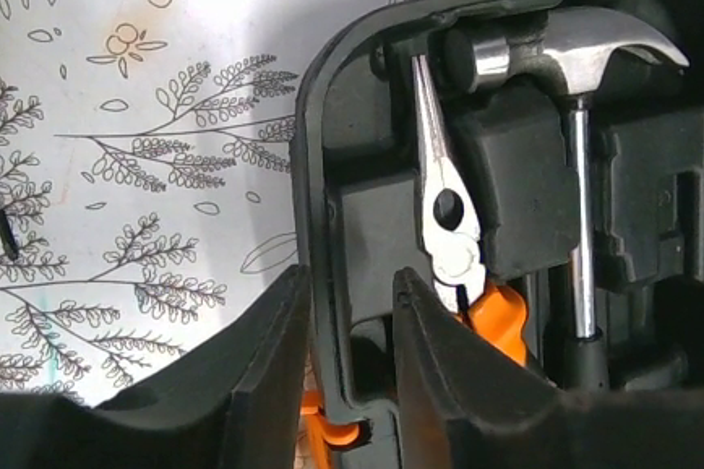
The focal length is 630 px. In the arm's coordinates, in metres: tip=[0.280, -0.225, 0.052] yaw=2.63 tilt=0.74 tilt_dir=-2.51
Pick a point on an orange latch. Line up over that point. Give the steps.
Orange latch: at (320, 460)
Spot straight below the gripper: (332, 264)
Error right in the image ≈ -0.001 m
Error up in the image ≈ -0.062 m
Image right, in the arm's axes = (cos(yaw), sin(yaw)) = (cos(2.63), sin(2.63)) = (-0.872, 0.490)
Image up, in the arm's axes = (-sin(yaw), cos(yaw)) = (-0.490, -0.872)
Move = error right · image right + error up · image up = -0.001 · (-0.872, 0.490) + (-0.062) · (-0.490, -0.872) = (0.031, 0.054) m
Goal = tip + move = (0.280, -0.225) + (0.031, 0.054) = (0.311, -0.171) m
Distance to move = √(0.031² + 0.054²) = 0.062 m
Lined up before the move (within 0.02 m)? 0.062 ≥ 0.02, so no
